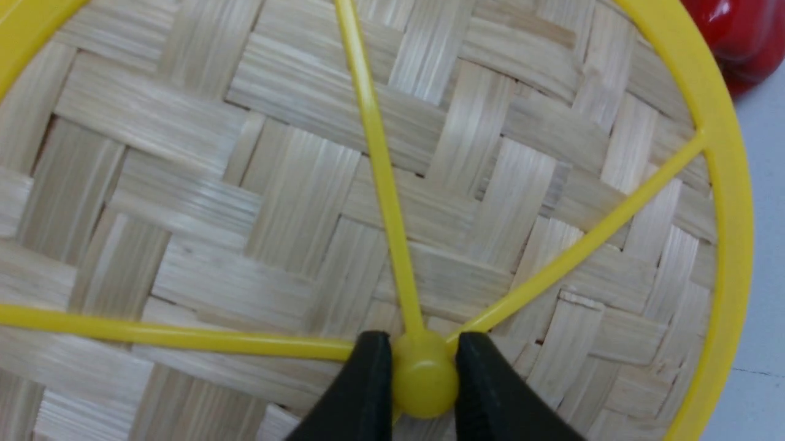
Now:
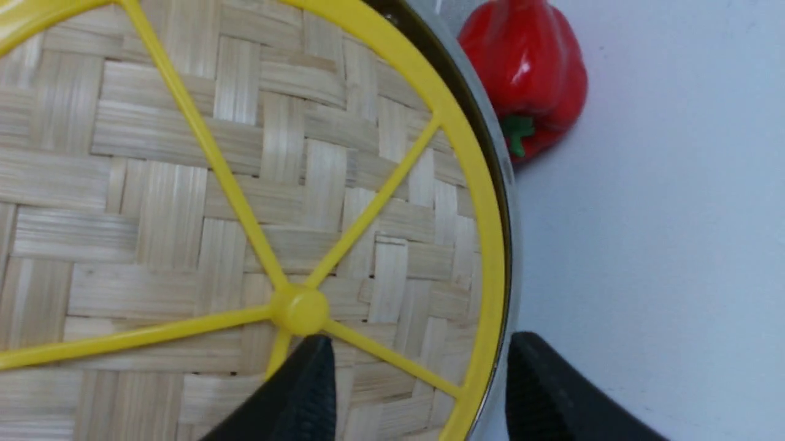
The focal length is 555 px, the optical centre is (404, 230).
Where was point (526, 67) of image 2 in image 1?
[726, 8]
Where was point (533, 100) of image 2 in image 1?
[730, 46]
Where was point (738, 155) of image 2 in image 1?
out of view
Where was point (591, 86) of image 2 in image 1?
out of view
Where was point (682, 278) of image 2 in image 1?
out of view
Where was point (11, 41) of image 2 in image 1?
out of view
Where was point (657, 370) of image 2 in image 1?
out of view
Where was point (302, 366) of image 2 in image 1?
on the gripper
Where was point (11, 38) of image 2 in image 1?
out of view
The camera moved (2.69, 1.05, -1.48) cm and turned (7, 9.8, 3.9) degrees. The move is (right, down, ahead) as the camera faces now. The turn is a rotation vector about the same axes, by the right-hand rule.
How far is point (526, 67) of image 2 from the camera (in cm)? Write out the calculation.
In image 1: (726, 8)
Lens distortion: small
Without the rotation = (726, 8) rotated by (-7, -9.8, -3.9) degrees = (588, 81)
Parallax in x = 588 - 526 = 62 px
Pixels from centre = 588 - 404 = 184 px
Depth = (focal length * move right - pixels from centre * move ahead) / parallax = (555 * 2.69 - 184 * (-1.48)) / 62 = (1492.95 - (-272.32)) / 62 = 1765.27 / 62 = 28.5 cm
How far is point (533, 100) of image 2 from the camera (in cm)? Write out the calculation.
In image 1: (730, 46)
Lens distortion: small
Without the rotation = (730, 46) rotated by (-7, -9.8, -3.9) degrees = (596, 113)
Parallax in x = 596 - 533 = 63 px
Pixels from centre = 596 - 404 = 192 px
Depth = (focal length * move right - pixels from centre * move ahead) / parallax = (555 * 2.69 - 192 * (-1.48)) / 63 = (1492.95 - (-284.16)) / 63 = 1777.11 / 63 = 28.2 cm
